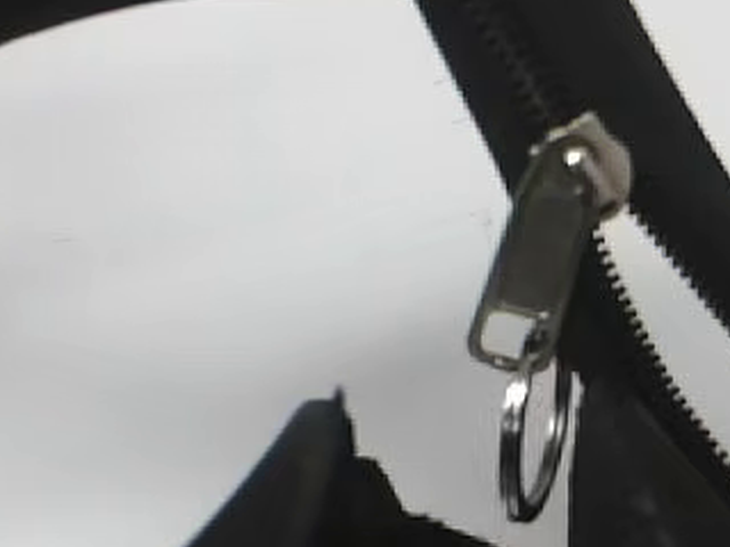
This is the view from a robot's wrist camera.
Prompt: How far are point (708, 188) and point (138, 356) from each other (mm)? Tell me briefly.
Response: 310 millimeters

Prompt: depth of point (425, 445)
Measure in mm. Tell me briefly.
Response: Estimated at 348 millimeters.

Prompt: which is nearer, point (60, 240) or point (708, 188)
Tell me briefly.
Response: Point (708, 188), I think.

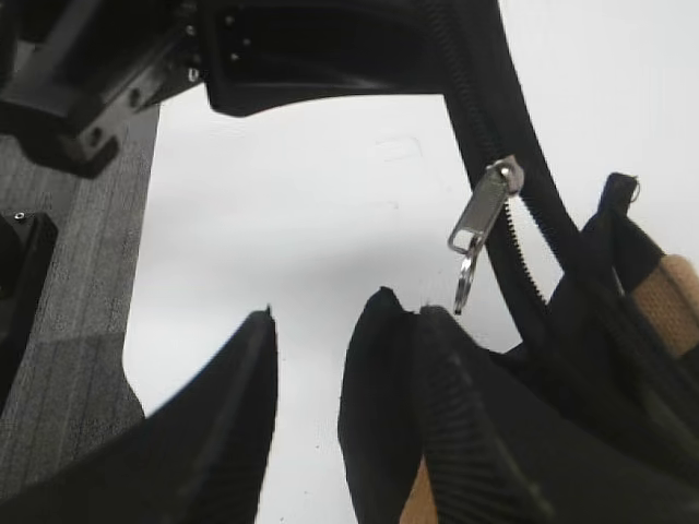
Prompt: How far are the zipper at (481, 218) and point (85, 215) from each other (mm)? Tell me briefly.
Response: 1967 millimeters

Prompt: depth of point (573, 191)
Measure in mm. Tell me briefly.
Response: Estimated at 403 millimeters.

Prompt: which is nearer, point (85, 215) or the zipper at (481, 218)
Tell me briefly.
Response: The zipper at (481, 218), I think.

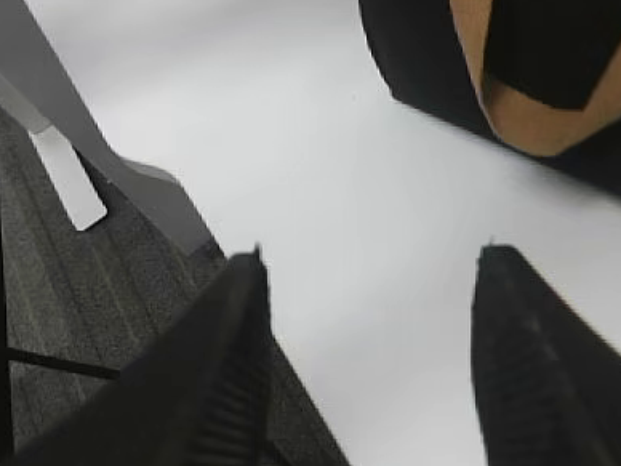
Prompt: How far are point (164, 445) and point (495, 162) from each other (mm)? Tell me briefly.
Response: 346 millimeters

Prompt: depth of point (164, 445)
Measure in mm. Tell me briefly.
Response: Estimated at 75 millimeters.

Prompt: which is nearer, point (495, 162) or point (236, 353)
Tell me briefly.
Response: Point (236, 353), I think.

